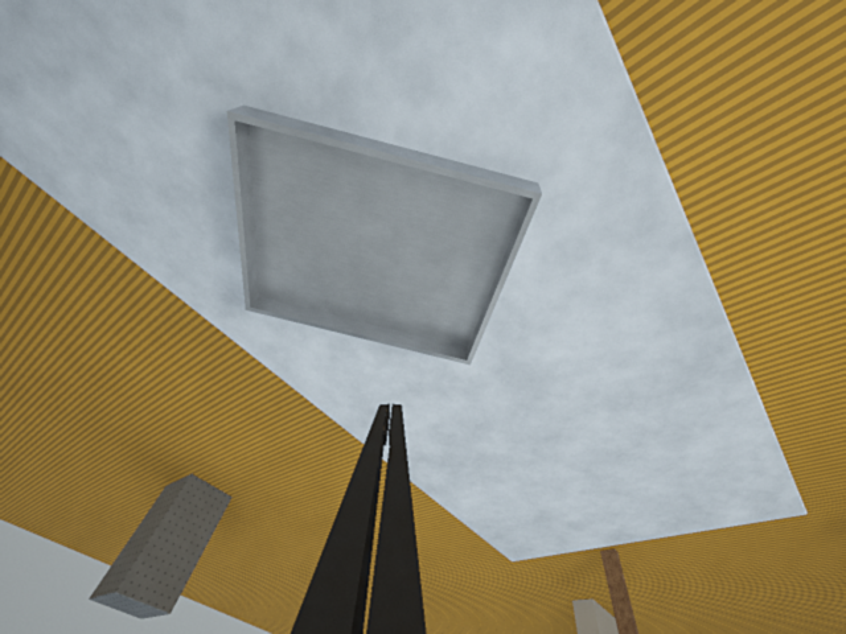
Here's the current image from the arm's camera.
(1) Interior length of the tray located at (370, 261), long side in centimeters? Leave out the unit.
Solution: 26.6
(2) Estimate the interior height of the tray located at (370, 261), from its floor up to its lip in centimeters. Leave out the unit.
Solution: 2.3
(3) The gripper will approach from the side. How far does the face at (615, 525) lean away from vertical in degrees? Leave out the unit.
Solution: 90
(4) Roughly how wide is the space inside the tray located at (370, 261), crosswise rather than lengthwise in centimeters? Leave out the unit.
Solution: 20.6
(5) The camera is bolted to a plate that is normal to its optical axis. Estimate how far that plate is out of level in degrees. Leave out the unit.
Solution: 38
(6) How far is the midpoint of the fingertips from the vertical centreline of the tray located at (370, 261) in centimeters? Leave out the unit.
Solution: 11.3
